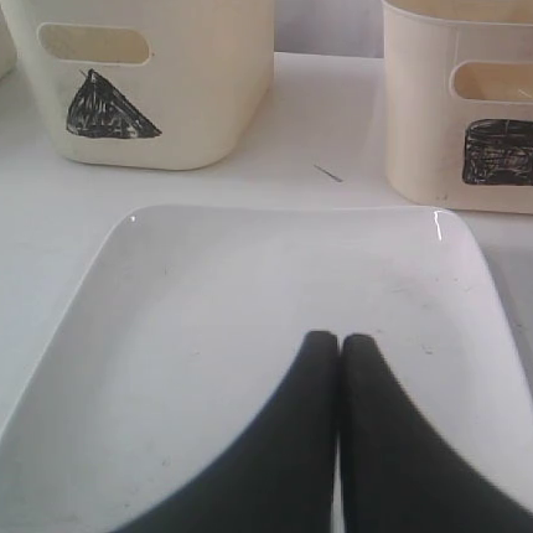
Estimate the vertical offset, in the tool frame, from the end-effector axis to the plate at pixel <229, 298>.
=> Move 120 mm down.
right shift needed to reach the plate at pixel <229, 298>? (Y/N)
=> N.
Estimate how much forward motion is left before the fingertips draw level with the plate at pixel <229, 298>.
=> About 248 mm, forward only.
